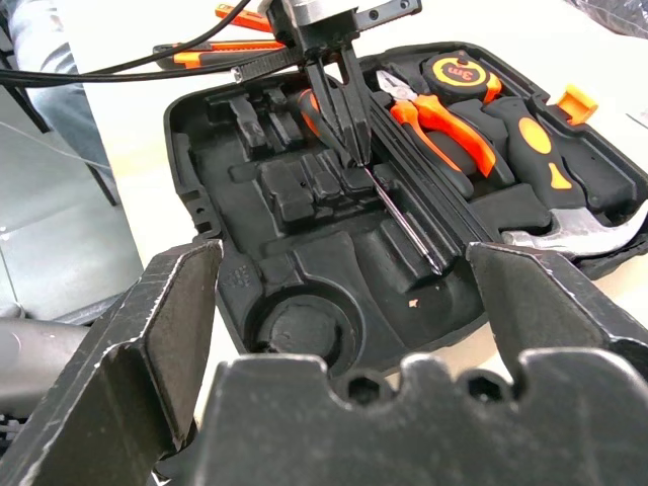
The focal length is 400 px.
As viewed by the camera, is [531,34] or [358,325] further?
[531,34]

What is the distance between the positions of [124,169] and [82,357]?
273mm

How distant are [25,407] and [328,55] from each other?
385 millimetres

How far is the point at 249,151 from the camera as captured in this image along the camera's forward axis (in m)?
0.287

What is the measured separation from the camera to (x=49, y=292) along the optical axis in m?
1.127

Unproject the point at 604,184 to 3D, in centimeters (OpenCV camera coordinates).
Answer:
(19.0, -3.7, 26.9)

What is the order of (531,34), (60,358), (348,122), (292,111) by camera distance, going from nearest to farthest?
(348,122), (292,111), (60,358), (531,34)

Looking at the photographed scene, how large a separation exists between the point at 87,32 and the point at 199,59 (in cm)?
16.0

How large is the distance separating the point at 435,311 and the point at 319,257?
0.070 m

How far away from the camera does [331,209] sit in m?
0.256

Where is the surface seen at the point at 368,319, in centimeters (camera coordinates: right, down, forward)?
(2.4, 4.0, 20.4)

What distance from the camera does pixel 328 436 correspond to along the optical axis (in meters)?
0.041

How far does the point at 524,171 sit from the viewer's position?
273 millimetres

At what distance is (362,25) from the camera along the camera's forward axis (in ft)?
0.815

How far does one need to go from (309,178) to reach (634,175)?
0.711ft

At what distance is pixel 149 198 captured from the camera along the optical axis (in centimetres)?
27.8

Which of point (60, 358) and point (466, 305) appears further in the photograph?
point (60, 358)

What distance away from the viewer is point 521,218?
24.9cm

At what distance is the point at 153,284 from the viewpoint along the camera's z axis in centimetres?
6.8

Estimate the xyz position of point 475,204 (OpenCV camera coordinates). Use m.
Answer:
(0.097, -0.023, 0.253)

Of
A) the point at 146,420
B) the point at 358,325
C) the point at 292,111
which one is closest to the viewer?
the point at 146,420

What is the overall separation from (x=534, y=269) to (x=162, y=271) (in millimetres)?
67

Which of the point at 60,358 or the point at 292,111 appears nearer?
the point at 292,111
